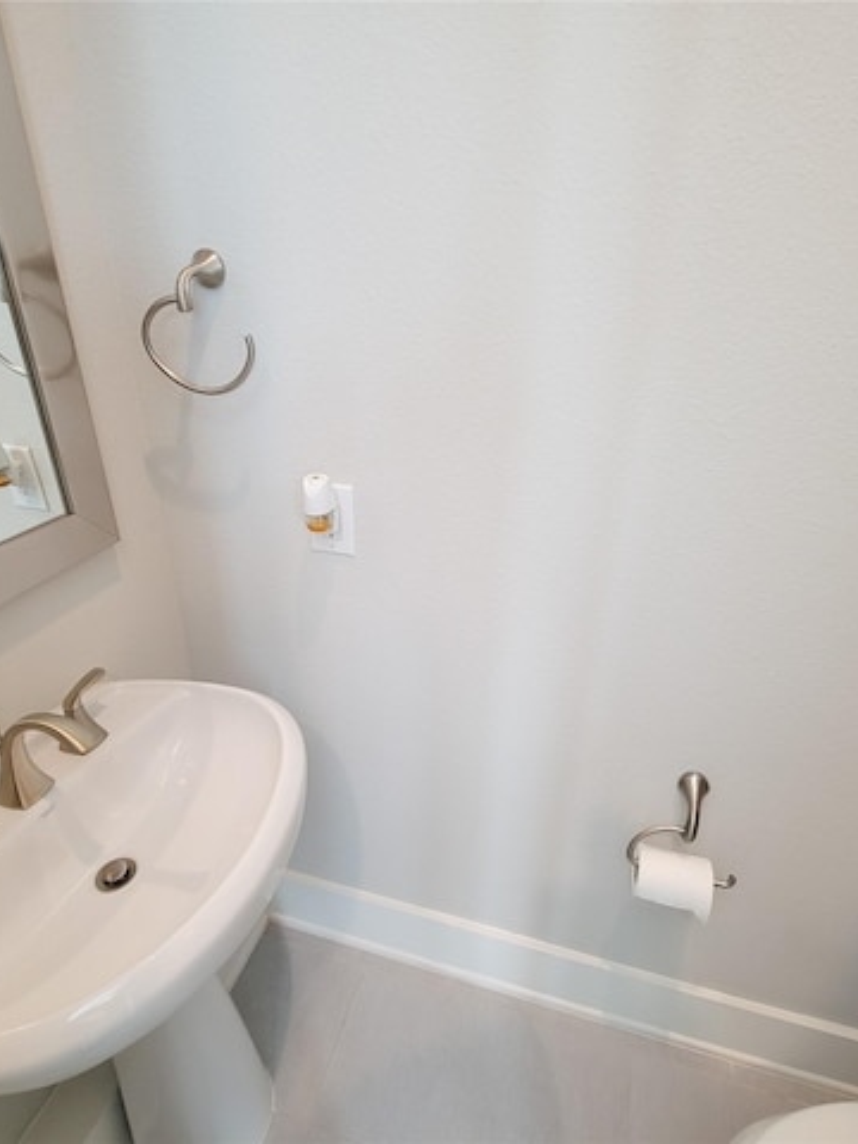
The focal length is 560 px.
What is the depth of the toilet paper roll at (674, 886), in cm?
85.7
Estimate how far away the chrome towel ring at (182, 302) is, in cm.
74.6
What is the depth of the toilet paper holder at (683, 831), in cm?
86.1
